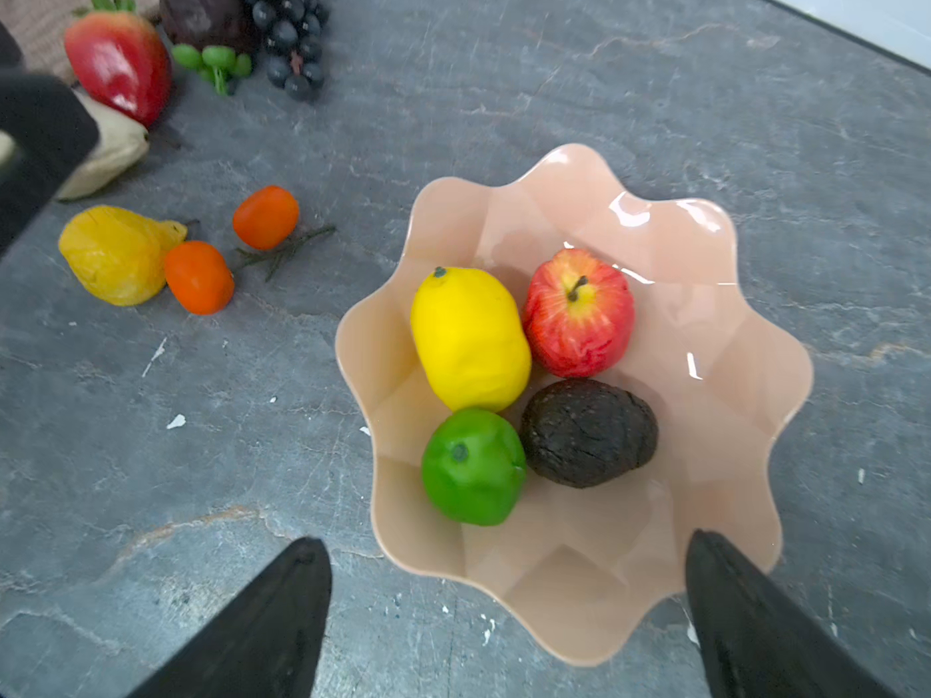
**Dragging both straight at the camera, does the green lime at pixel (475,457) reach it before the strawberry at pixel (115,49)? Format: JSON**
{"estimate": "yes"}

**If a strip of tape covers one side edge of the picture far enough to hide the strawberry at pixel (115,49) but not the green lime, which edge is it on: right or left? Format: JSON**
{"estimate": "left"}

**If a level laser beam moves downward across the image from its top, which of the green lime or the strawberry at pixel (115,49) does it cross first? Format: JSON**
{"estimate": "the strawberry"}

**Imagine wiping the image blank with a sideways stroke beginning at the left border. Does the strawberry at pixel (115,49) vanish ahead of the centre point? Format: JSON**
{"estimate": "yes"}

